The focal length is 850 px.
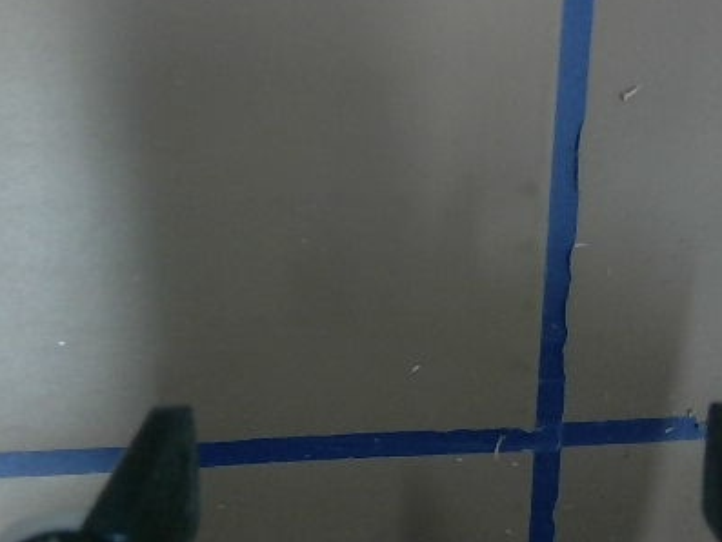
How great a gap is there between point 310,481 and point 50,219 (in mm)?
125

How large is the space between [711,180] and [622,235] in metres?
0.03

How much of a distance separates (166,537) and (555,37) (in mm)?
191

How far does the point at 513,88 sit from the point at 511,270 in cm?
6.1

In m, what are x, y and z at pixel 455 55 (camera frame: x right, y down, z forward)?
(0.029, -0.066, 0.258)

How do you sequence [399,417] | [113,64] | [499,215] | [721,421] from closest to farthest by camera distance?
1. [721,421]
2. [113,64]
3. [499,215]
4. [399,417]

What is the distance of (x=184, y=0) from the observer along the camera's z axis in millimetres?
248

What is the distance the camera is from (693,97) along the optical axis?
10.46 inches

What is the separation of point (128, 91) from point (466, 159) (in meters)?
0.11

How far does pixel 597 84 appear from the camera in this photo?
0.862 feet

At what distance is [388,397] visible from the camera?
29.6 centimetres

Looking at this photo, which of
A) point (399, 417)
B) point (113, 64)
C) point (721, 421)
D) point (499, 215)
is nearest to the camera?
point (721, 421)

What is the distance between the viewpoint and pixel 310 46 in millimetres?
255

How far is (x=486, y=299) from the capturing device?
11.25 inches

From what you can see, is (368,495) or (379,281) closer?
(379,281)

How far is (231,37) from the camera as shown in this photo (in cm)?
25.3

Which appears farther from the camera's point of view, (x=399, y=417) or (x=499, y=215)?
(x=399, y=417)

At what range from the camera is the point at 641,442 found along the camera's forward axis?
30.8 centimetres

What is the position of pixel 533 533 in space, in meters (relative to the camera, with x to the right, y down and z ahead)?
(0.064, 0.096, 0.318)

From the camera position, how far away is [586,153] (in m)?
0.27

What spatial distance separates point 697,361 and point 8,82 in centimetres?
24.4

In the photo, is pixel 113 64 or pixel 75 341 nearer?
pixel 113 64

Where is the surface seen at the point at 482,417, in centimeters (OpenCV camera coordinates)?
(4.3, 5.1, 30.1)
